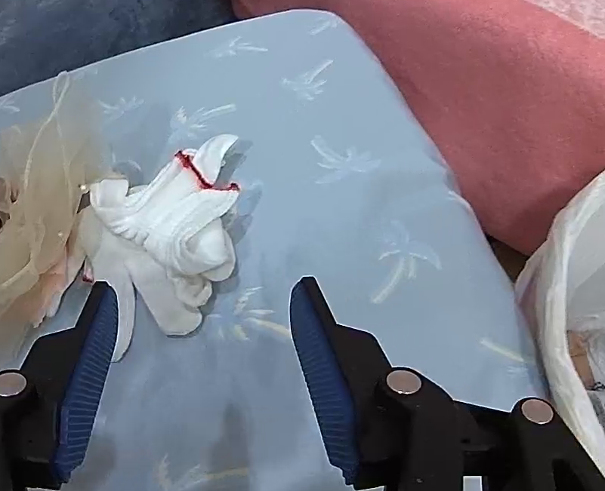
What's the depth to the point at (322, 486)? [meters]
0.203 meters
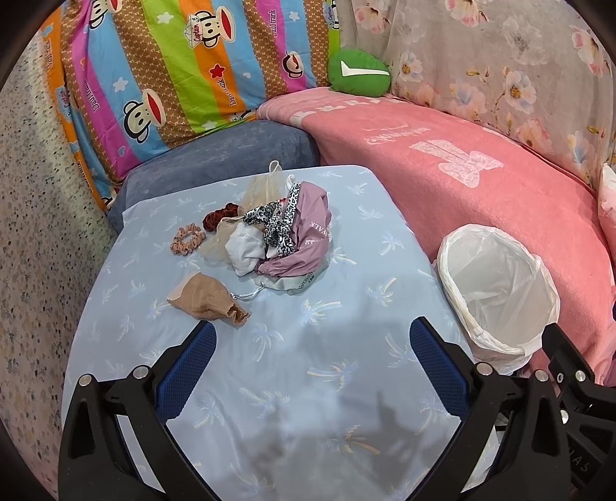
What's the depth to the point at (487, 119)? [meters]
0.705 meters
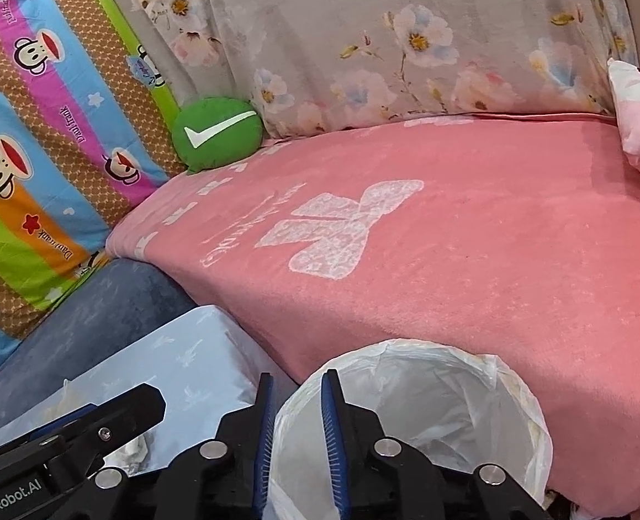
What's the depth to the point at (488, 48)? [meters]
0.612 meters
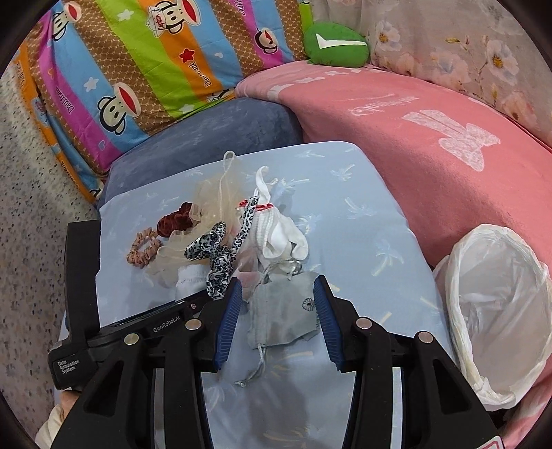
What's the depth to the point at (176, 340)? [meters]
0.068 meters
